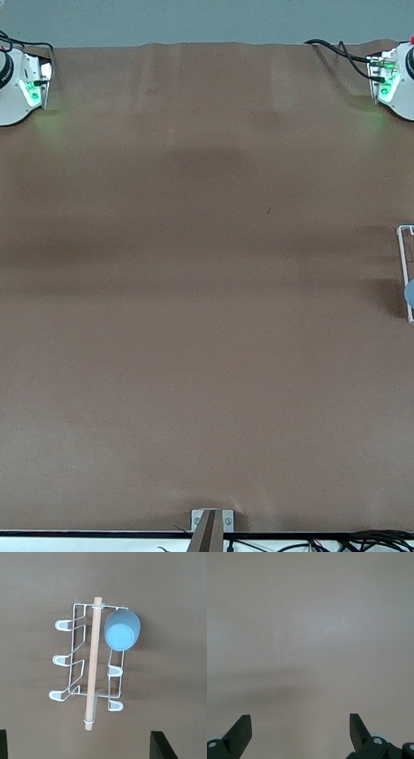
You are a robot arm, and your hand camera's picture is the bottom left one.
Compared with the fingertips, the cup at x=122, y=629 sits off to the side by 0.06 meters to the right.
Projected onto the approach axis, the distance from the fingertips to the cup at x=122, y=629 comes to 0.28 meters.
